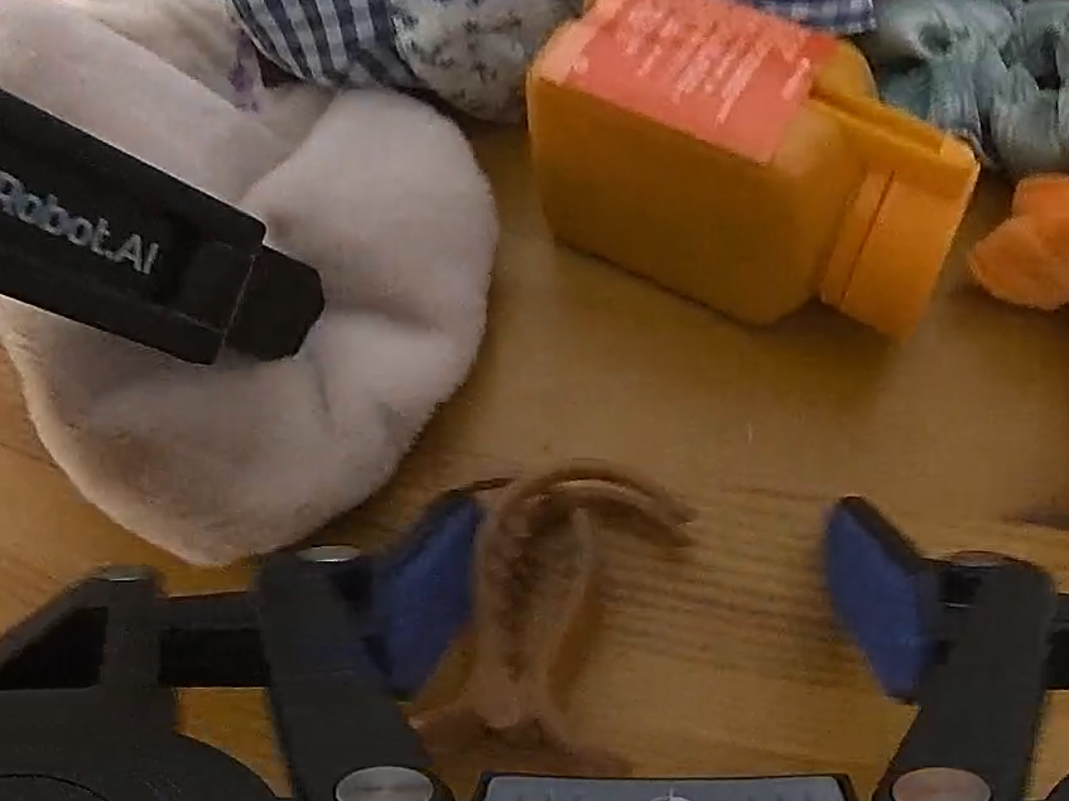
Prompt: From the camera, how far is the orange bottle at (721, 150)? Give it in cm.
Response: ~15.2 centimeters.

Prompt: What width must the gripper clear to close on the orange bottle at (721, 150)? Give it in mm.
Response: ~77 millimeters.

